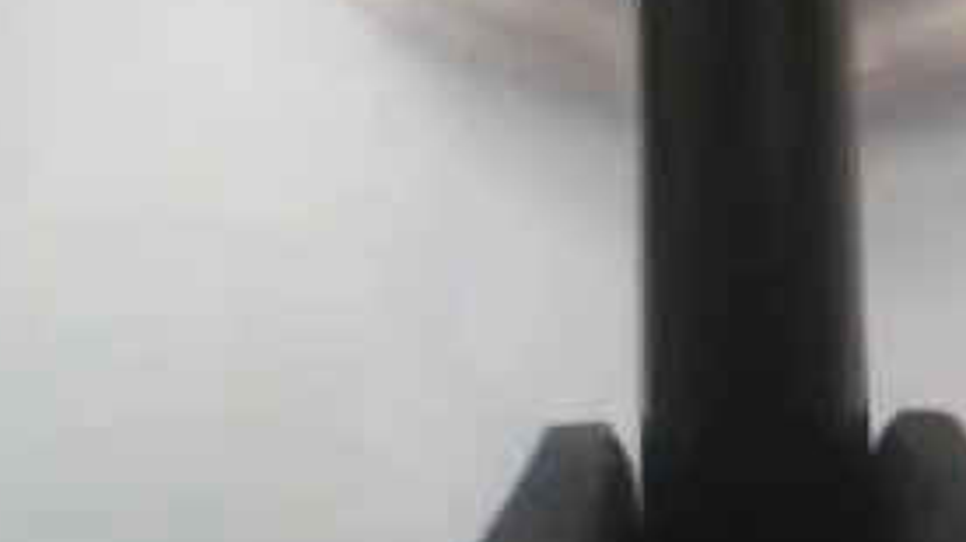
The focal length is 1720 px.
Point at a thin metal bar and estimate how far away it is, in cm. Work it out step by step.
Position in the image: (754, 431)
Endpoints: (650, 260), (857, 256)
Size in the image = √((857 - 650)² + (260 - 256)²) = 207 px
True size ≈ 1.4 cm
Depth = focal length × true size / size in the image = 1720 × 1.4 / 207 = 11.6 cm
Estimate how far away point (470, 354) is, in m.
0.345
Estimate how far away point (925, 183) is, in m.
0.344
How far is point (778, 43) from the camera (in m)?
0.112
